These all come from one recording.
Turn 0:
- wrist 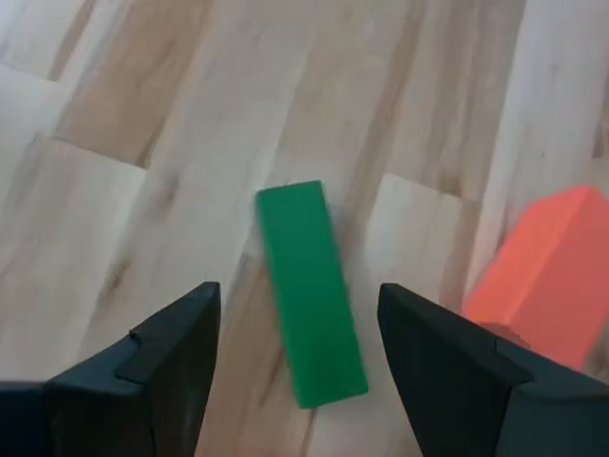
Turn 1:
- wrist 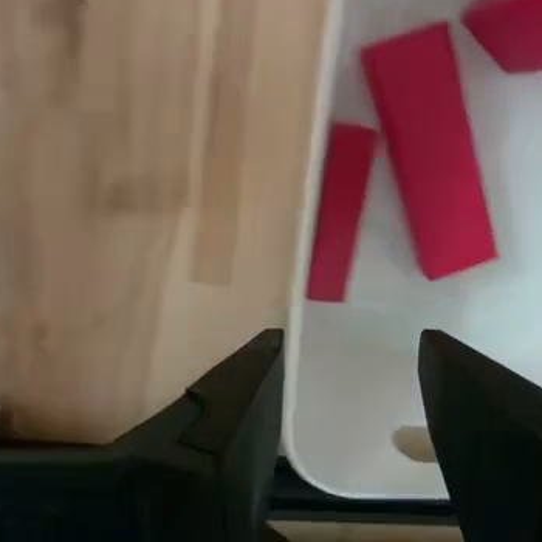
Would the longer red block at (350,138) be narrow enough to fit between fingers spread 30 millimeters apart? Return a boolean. True
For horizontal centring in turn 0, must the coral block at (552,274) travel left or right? left
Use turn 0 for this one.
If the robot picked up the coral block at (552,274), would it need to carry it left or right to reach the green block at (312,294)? left
